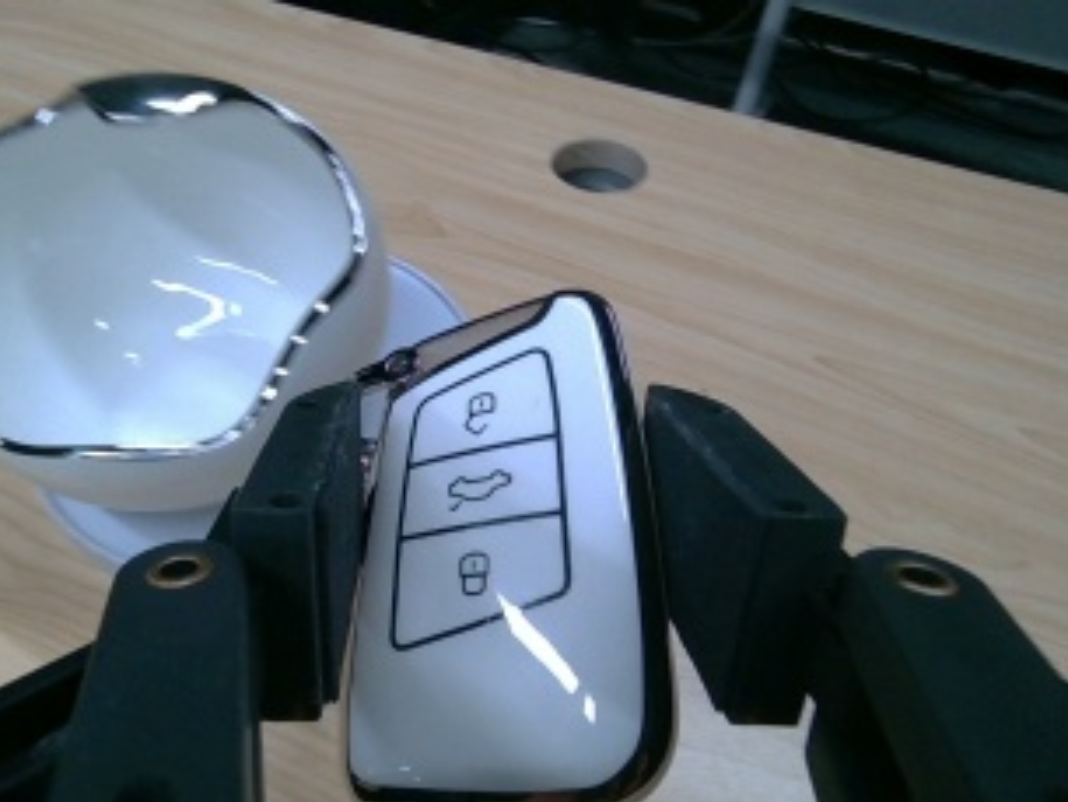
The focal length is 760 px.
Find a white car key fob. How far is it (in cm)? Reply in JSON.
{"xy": [509, 670], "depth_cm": 8.5}
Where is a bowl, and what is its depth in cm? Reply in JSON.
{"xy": [145, 288], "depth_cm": 27.4}
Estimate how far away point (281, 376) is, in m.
0.19
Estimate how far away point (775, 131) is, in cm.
41.1
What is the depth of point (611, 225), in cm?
36.1
